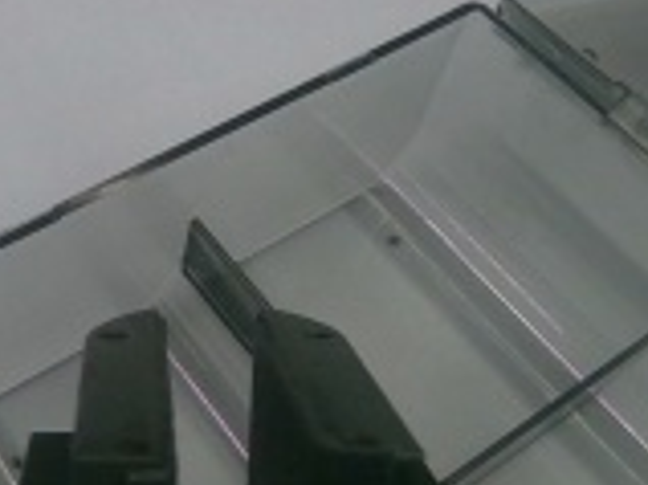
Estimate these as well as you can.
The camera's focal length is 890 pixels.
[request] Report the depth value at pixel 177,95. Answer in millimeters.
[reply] Maybe 211 millimeters.
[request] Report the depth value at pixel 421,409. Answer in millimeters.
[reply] Maybe 173 millimeters.
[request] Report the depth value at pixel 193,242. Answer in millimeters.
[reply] Maybe 160 millimeters.
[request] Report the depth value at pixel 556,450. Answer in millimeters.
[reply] Maybe 175 millimeters.
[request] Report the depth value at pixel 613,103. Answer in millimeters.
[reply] Maybe 166 millimeters.
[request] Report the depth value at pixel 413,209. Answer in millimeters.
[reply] Maybe 200 millimeters.
